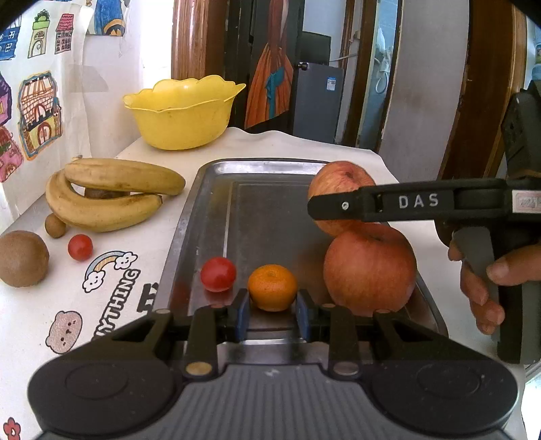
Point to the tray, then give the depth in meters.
210,203, 0.27 meters
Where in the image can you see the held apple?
338,183
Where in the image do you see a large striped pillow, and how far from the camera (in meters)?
I don't see the large striped pillow anywhere in the frame.
